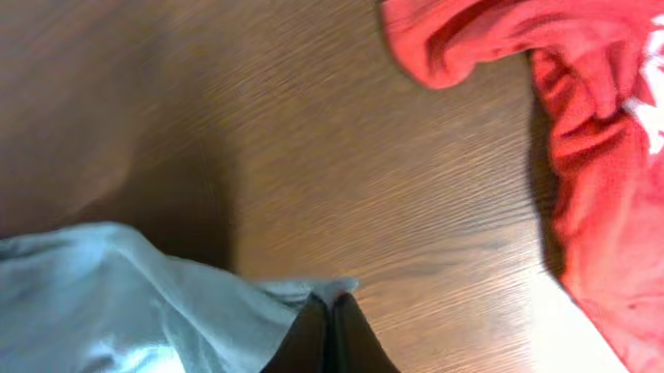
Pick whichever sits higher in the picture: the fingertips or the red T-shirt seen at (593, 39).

the red T-shirt seen at (593, 39)

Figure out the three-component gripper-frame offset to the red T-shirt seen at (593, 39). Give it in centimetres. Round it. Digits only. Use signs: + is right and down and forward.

+15, -7, +14

